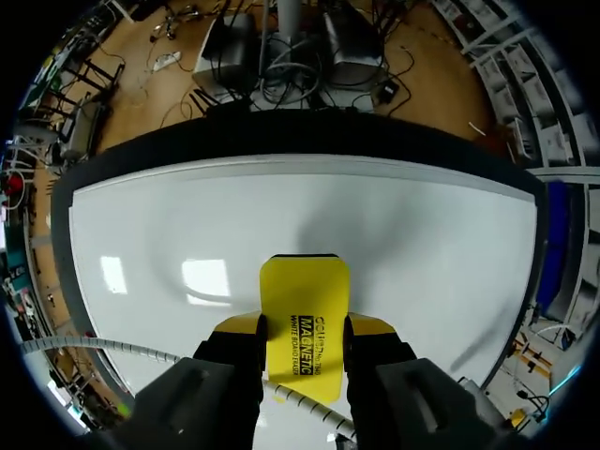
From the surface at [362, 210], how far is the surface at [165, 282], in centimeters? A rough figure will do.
20
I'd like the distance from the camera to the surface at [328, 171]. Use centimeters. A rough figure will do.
16
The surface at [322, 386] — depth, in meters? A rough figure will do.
0.09
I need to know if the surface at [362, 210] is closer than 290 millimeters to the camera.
yes
